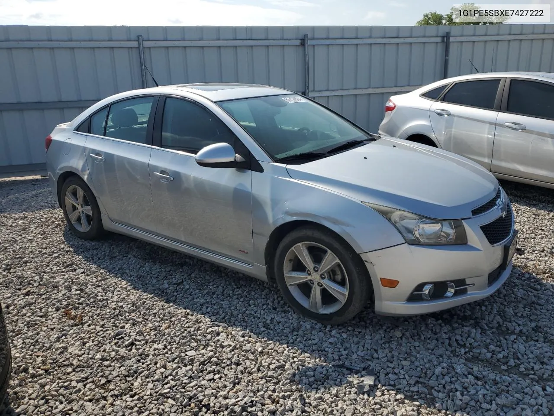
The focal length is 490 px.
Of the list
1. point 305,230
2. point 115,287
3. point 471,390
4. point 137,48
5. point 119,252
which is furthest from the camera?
point 137,48

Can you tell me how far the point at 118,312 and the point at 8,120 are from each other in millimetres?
6545

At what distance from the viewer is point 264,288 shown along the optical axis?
13.8 ft

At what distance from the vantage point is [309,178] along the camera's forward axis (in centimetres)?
351

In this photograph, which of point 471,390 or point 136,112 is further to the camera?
point 136,112

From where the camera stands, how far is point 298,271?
3654 millimetres

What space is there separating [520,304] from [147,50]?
788cm

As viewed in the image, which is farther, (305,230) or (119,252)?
(119,252)

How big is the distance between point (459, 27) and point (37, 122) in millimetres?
9044

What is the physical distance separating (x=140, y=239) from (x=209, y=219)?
117 centimetres

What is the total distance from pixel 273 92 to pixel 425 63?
749 cm

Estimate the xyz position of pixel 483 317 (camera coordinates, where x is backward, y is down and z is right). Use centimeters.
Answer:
(-363, 80, 152)

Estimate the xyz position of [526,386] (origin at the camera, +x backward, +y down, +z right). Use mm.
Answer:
(-2871, 1036, 1451)

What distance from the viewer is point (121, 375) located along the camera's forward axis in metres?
3.12

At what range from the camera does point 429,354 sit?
3223 millimetres

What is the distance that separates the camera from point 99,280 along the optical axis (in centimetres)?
451

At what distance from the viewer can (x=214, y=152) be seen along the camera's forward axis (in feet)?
12.1

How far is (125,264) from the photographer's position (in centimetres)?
483

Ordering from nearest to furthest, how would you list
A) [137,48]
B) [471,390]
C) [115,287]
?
[471,390]
[115,287]
[137,48]

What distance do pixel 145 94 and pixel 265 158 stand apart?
5.44 ft

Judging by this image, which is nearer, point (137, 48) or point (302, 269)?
point (302, 269)

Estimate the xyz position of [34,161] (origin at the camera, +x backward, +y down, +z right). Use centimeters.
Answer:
(-918, -86, -449)

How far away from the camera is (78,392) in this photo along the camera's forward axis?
2.99 metres
